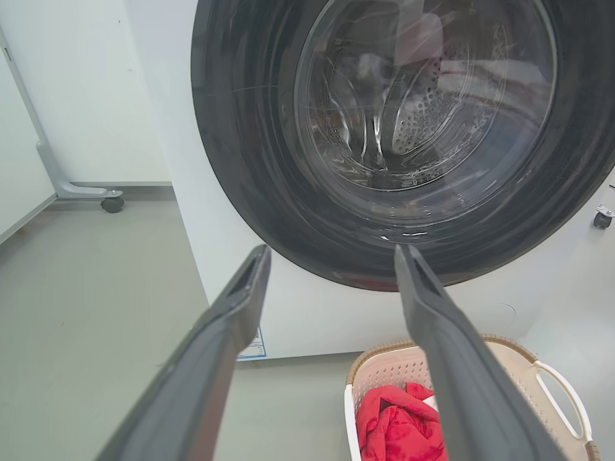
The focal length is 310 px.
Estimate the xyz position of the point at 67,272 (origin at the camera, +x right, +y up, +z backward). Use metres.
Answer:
(-0.640, -0.113, -0.858)

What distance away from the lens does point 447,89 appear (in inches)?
14.67

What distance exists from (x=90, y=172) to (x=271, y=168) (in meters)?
1.107

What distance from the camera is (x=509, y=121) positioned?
1.243ft

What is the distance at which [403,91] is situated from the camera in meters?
0.375

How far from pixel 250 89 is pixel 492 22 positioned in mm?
260

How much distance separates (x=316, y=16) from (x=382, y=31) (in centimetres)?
7.6

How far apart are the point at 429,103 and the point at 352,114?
0.322 feet

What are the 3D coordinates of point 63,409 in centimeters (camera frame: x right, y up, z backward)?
(-42.9, -31.4, -54.3)

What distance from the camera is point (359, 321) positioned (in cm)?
53.0

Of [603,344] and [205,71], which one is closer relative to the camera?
[205,71]

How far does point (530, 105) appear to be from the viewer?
358mm

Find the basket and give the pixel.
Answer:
(529,364)

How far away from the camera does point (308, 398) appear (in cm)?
55.1

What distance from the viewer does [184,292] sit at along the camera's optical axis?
0.791 m

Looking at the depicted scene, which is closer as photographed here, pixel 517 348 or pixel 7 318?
pixel 517 348

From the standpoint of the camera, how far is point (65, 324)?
2.328 feet

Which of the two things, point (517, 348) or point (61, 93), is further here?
point (61, 93)
